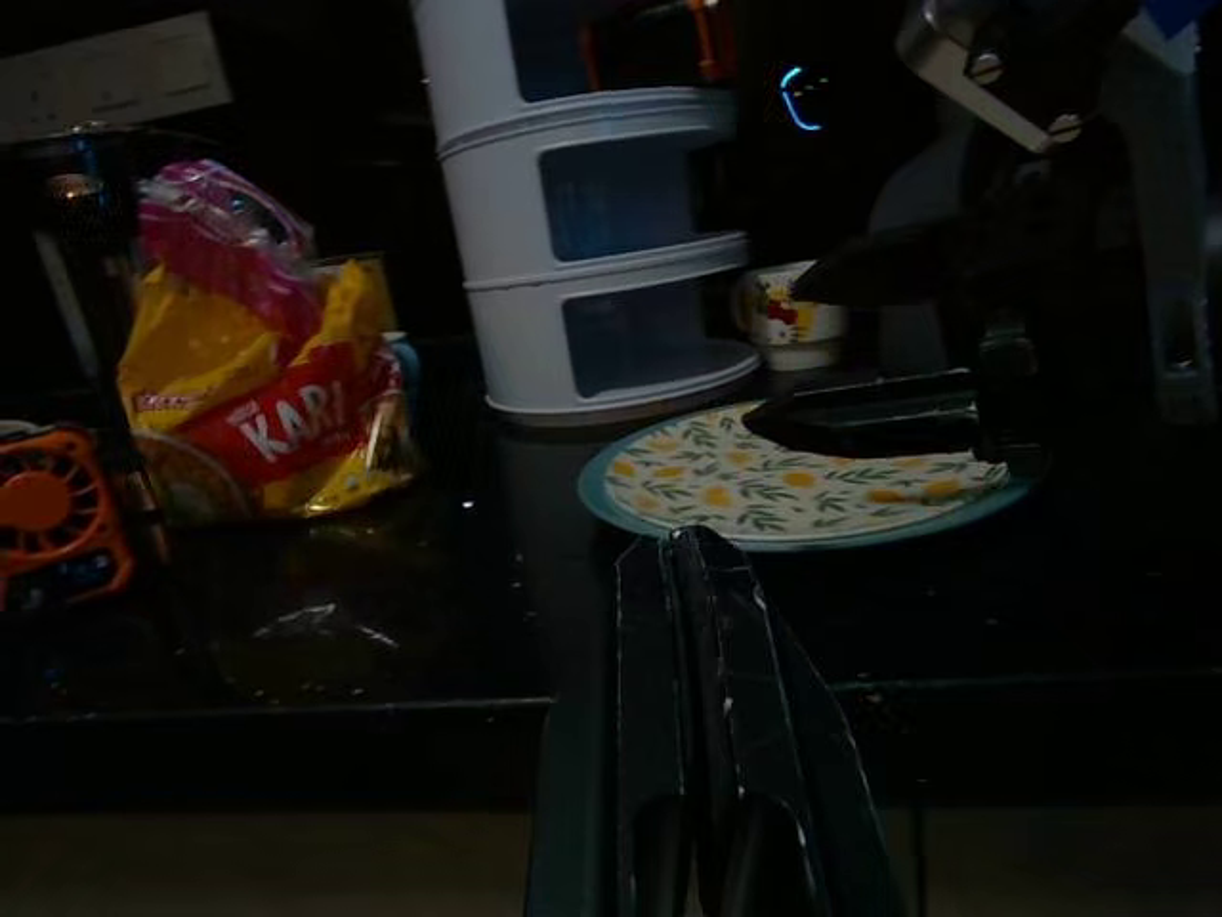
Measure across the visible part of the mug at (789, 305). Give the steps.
Actual size ≈ 8.6 cm
Opposite edges: (784, 263), (798, 369)
Size in the image = sqrt((798 - 784)^2 + (369 - 263)^2) = 107 px
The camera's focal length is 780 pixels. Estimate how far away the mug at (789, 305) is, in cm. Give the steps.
Depth = focal length * actual size / size in the image = 780 * 8.6 / 107 = 62.7 cm
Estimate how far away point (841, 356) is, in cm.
64.7
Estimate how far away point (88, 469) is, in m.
0.368
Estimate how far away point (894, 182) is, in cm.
49.3
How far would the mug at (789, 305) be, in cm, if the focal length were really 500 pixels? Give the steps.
Depth = focal length * actual size / size in the image = 500 * 8.6 / 107 = 40.2 cm
